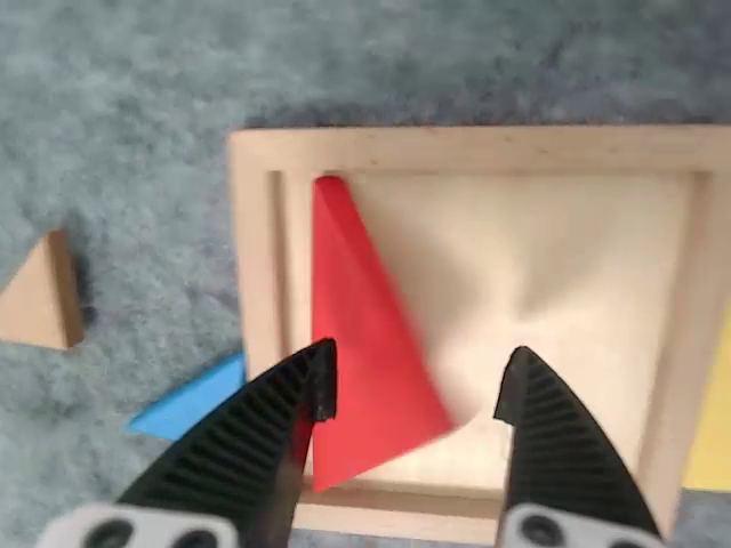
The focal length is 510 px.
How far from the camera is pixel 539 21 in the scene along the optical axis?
0.398 feet

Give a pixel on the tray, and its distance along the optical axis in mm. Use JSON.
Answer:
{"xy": [254, 287], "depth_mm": 140}

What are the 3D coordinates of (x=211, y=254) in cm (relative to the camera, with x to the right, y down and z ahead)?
(-4.7, -0.6, 14.8)

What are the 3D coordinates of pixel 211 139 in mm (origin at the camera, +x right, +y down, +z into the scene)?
(-44, -36, 139)

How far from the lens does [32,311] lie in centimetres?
14.8

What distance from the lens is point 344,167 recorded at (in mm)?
128

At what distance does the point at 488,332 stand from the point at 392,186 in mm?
49

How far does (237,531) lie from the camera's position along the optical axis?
0.072 meters

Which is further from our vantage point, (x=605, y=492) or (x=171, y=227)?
(x=171, y=227)

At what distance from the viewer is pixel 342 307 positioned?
135 millimetres

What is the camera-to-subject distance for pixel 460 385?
0.150 meters

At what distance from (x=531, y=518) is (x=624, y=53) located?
105mm

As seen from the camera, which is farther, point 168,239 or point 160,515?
point 168,239

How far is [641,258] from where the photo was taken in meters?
0.132

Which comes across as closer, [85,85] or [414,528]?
[85,85]

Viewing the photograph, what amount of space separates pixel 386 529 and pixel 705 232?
122mm

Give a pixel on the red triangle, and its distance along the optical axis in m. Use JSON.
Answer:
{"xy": [354, 296], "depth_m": 0.132}

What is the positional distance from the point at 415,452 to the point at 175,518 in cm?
9.8

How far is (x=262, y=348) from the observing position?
0.478 feet
